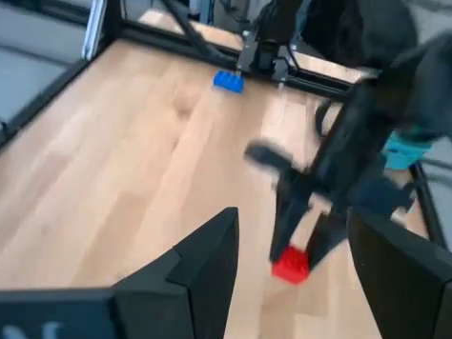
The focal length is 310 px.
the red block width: 3.4 centimeters.
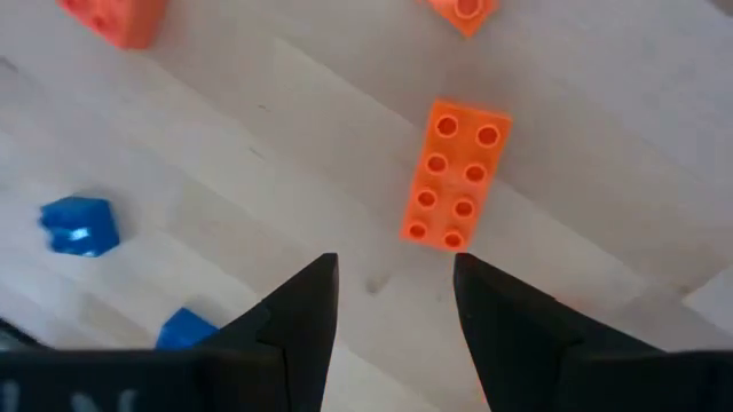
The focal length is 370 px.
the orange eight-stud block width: 3.1 centimeters.
